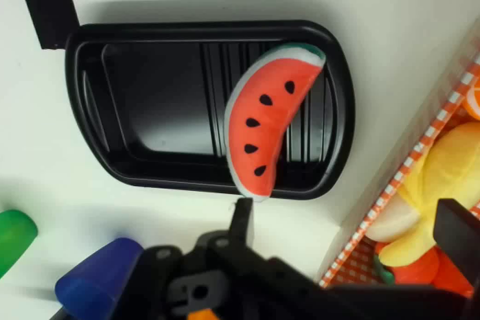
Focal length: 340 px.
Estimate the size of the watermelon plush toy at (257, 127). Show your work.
Real size ≈ 12.0 cm
Endpoints: (235, 182), (292, 43)
Apparent size = sqrt((292 - 235)^2 + (182 - 43)^2) = 150 px
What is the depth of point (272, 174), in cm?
28.4
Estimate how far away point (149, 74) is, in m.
0.310
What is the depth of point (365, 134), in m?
0.296
